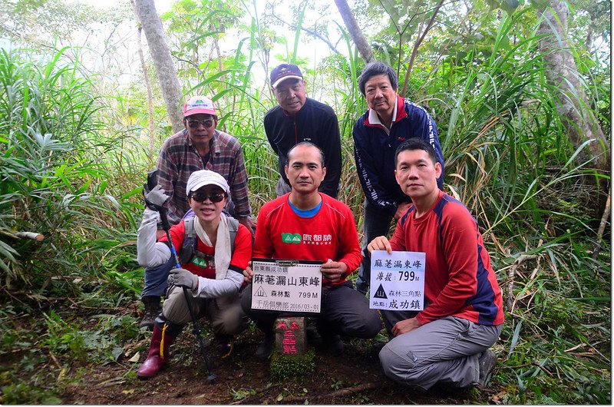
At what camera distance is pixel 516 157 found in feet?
11.4

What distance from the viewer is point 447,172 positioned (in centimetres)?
351

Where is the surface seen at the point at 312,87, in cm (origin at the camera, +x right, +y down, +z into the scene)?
(7, -134, 449)

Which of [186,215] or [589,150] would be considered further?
[589,150]

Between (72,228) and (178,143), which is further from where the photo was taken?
(72,228)

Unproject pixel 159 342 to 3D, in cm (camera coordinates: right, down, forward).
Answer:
(-83, 78, 217)

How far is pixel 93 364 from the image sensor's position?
2.20m

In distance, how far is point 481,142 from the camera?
352 centimetres

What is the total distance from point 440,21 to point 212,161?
265cm

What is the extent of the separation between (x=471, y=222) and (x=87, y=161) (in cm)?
353

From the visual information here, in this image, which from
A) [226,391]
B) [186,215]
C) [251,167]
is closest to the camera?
[226,391]

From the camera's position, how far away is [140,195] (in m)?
4.03

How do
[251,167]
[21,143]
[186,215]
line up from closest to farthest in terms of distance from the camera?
[186,215]
[21,143]
[251,167]

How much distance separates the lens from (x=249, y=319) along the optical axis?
2354 millimetres

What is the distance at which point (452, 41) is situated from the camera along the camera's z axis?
3957 millimetres

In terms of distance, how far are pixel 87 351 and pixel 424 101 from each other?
3537 mm

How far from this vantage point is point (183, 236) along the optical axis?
2285mm

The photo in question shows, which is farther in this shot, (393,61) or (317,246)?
(393,61)

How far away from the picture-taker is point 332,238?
2.27 metres

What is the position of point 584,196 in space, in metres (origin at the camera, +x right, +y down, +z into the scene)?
(2.54, -0.06, 3.54)

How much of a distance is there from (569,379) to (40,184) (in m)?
3.58

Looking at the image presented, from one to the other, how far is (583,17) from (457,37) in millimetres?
3166

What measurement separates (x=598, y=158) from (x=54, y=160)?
15.5 feet
